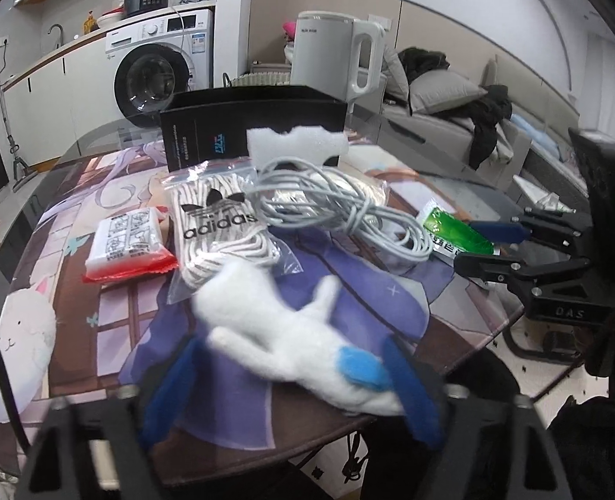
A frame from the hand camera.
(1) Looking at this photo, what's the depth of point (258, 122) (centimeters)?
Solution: Point (258, 122) sits about 22 cm away.
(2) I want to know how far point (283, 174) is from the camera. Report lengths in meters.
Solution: It's about 0.17 m away.
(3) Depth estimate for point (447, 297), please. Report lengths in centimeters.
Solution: 16 cm.
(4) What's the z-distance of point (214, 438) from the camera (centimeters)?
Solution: The depth is 9 cm.
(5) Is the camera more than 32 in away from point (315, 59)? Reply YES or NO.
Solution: NO
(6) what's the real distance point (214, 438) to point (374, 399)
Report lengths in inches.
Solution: Best guess: 3 in.
